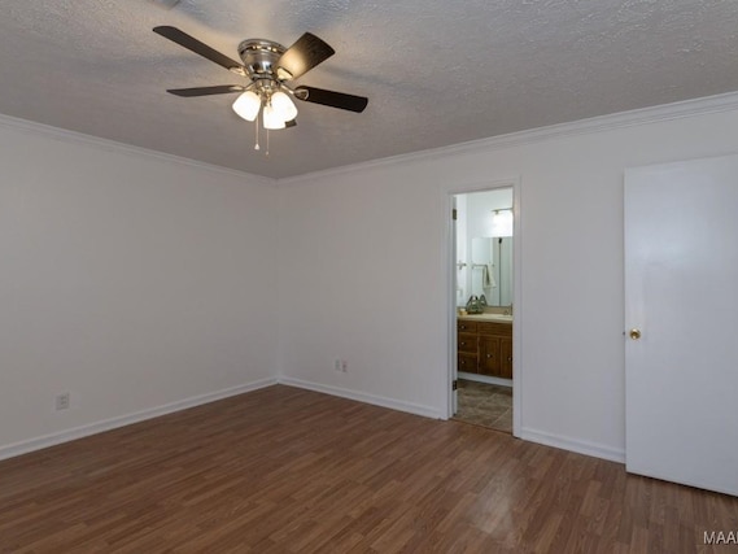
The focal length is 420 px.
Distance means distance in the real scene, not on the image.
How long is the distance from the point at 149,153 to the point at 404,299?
275 cm

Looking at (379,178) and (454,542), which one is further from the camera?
(379,178)

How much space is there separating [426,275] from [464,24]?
2.36 m

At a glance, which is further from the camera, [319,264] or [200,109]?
[319,264]

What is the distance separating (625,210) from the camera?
284cm

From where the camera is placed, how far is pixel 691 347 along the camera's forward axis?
2630mm

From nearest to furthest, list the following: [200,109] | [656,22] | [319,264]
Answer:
1. [656,22]
2. [200,109]
3. [319,264]

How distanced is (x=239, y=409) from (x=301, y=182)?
102 inches

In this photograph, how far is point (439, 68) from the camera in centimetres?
230

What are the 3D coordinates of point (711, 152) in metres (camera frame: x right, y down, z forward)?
(2.24, -0.81, 2.70)

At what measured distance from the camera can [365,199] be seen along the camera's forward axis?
4.39 m

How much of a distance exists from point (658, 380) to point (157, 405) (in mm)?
4141

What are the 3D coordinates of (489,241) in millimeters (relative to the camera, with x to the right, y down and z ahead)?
(1614, -468, 5557)

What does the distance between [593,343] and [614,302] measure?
34 centimetres

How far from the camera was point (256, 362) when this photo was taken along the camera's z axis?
16.1ft

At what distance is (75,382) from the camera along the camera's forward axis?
3.46 m

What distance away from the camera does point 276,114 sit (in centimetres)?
210

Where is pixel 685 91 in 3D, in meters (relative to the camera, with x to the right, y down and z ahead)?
(1.96, -1.15, 2.57)

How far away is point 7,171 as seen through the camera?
3114 mm

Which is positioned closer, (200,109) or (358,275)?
(200,109)

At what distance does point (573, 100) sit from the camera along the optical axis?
8.94 ft

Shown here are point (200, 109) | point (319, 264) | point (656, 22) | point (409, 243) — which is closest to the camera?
point (656, 22)

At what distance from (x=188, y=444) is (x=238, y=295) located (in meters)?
1.80
